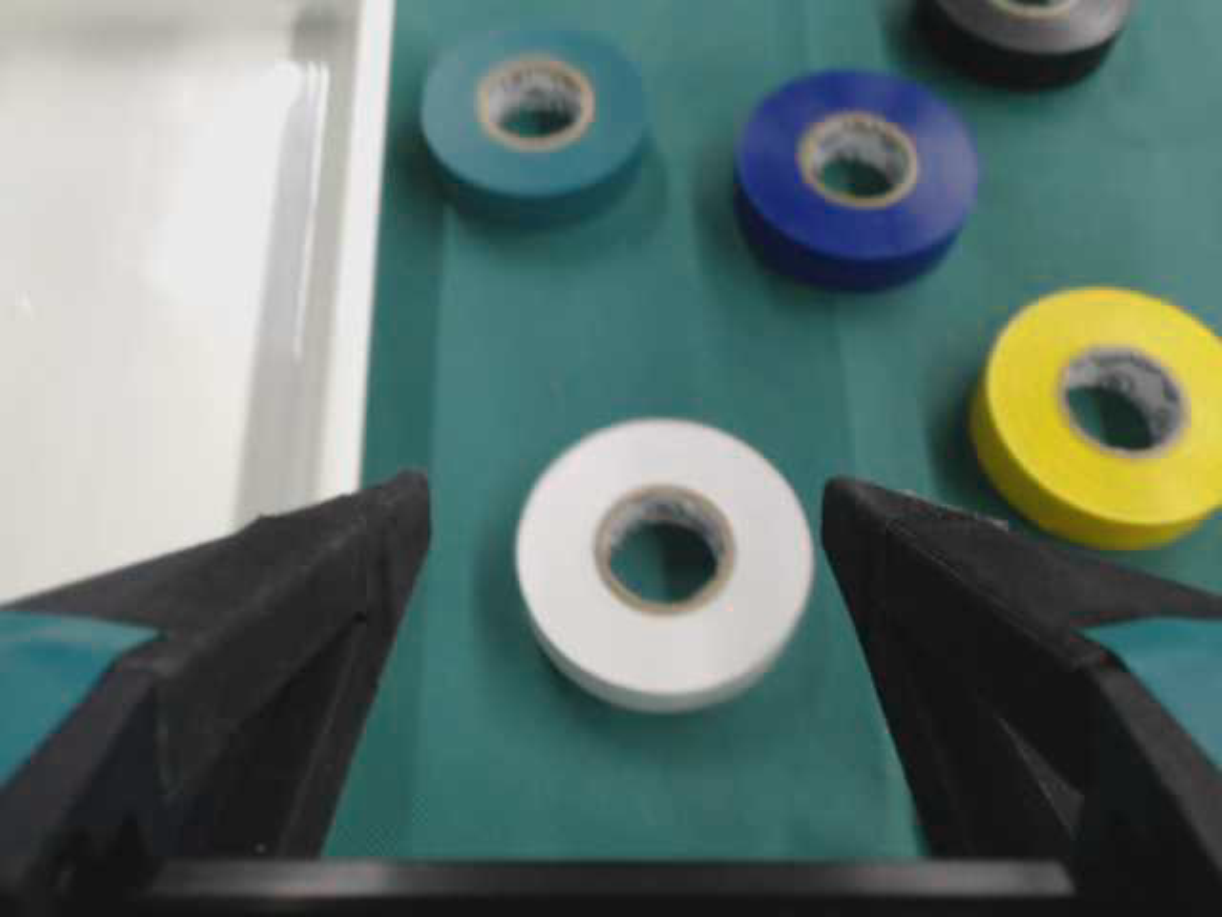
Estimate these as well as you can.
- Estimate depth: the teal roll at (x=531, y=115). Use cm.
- approx. 40.4 cm
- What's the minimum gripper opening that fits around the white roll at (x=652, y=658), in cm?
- approx. 7.6 cm
